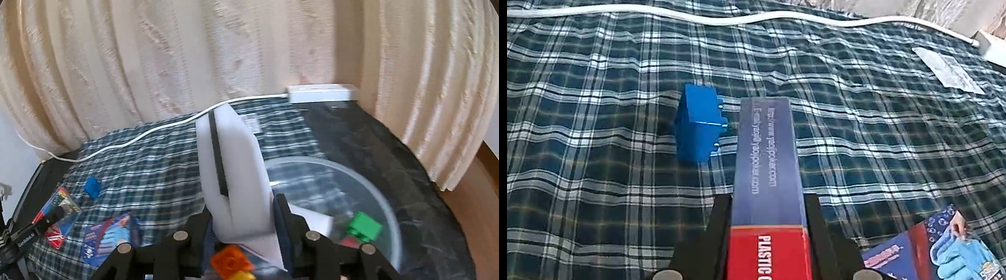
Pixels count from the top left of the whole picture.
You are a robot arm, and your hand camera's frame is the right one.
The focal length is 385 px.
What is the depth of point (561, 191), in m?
0.172
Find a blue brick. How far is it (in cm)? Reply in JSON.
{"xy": [699, 131], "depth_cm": 20.3}
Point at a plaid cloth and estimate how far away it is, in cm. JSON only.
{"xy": [519, 189], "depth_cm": 16.2}
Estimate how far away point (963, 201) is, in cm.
25.1
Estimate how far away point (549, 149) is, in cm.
19.0
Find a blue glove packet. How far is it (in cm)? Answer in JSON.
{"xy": [940, 260], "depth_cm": 16.9}
